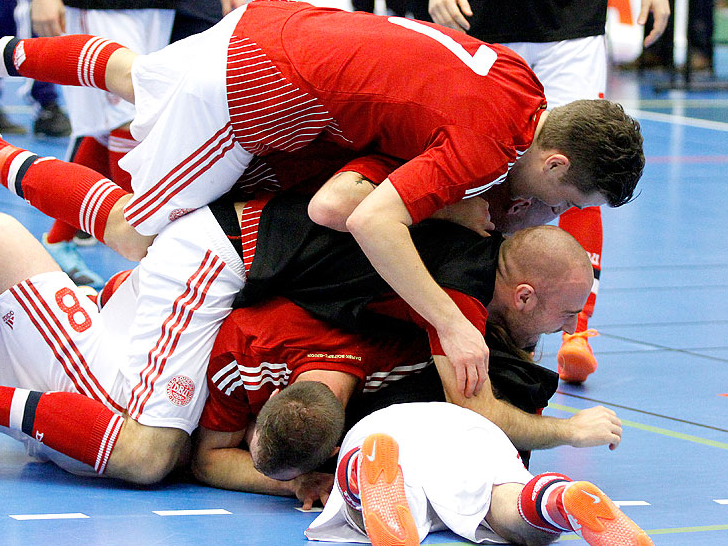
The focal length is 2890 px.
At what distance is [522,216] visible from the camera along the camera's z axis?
7.01m

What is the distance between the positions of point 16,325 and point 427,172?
4.03 feet

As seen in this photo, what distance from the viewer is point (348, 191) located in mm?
6174

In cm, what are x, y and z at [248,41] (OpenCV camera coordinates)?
(-27, -54, 673)

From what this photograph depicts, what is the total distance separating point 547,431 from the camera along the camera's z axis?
6.14 meters

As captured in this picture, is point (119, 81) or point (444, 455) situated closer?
point (444, 455)

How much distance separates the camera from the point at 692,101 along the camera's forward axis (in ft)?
72.2

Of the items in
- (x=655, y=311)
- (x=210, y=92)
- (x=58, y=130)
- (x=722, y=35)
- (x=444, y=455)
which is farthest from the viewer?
(x=722, y=35)

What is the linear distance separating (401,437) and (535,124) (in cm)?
96

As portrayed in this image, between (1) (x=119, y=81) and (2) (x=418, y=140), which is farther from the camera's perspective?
(1) (x=119, y=81)

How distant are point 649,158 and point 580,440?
10812 mm

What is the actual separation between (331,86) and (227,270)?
0.49 meters

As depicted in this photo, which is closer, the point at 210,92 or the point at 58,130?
the point at 210,92

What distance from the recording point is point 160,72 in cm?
709

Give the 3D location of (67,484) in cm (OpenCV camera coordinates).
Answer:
(-67, 48, 652)

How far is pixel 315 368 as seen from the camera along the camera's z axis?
20.3 feet

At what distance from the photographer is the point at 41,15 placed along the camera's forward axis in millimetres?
10365

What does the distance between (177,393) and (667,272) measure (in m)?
5.19

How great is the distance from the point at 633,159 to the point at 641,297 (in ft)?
13.8

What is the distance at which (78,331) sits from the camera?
21.8ft

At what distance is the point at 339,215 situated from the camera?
6159 mm

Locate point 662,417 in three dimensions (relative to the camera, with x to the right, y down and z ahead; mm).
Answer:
(797, 386, 7726)

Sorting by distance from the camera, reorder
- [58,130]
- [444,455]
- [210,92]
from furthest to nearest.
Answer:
[58,130]
[210,92]
[444,455]
